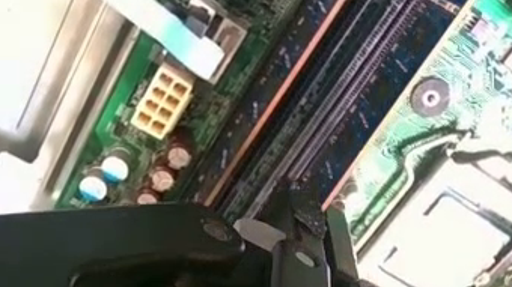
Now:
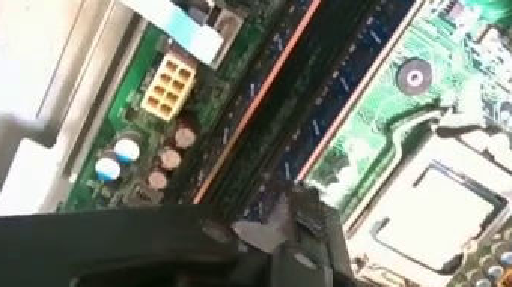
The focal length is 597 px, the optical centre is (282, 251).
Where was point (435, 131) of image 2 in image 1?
[451, 156]
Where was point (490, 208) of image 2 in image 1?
[505, 239]
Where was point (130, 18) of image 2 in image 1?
[121, 25]
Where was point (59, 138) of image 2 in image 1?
[41, 152]
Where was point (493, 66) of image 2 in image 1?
out of view
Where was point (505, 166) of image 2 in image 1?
out of view
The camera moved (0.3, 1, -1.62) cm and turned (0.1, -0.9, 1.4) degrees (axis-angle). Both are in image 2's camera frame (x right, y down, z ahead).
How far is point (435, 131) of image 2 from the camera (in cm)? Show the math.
Same point in image 1: (451, 156)
Lens distortion: small
With the camera's turn undone = (451, 156) rotated by (-0.1, 0.9, -1.4) degrees = (459, 152)
Disparity in x = 459 - 435 = 24 px
Pixels from centre = 459 - 282 = 177 px
Depth = (focal length · move right - pixels from centre · move ahead) / disparity = (597 · 0.3 - 177 · (-1.62)) / 24 = (179.1 - (-286.74)) / 24 = 465.84 / 24 = 19.4 cm
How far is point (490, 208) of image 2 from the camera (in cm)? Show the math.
Same point in image 1: (505, 239)
Lens distortion: small
With the camera's turn undone = (505, 239) rotated by (-0.1, 0.9, -1.4) degrees = (515, 234)
Disparity in y = 234 - 208 = 26 px
Pixels from centre = 234 - 251 = -17 px
Depth = (focal length · move down - pixels from centre · move ahead) / disparity = (597 · 1 - (-17) · (-1.62)) / 26 = (597 - 27.54) / 26 = 569.46 / 26 = 21.9 cm
